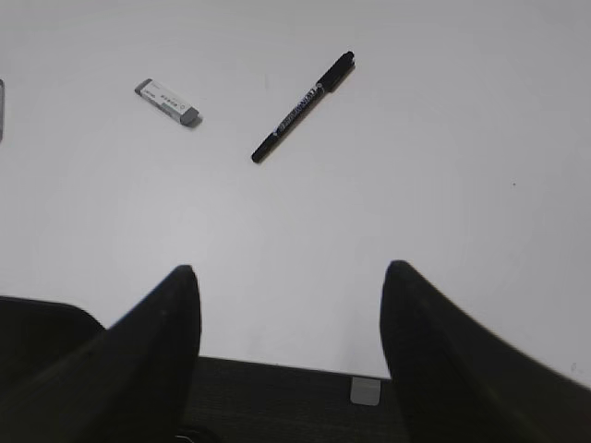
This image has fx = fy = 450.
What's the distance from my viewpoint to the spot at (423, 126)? 384 millimeters
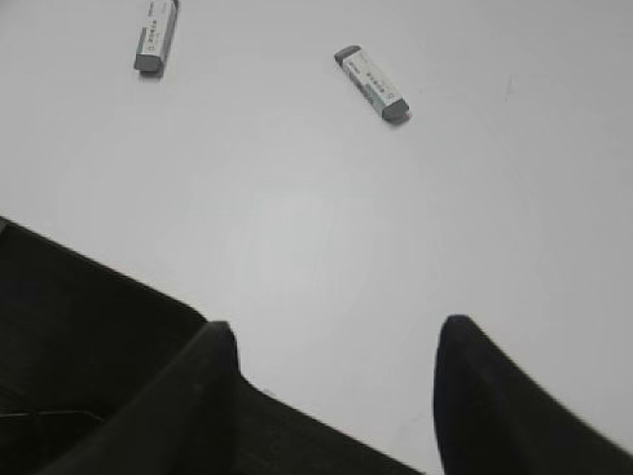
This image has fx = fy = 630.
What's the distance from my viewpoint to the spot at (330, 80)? 407 millimeters
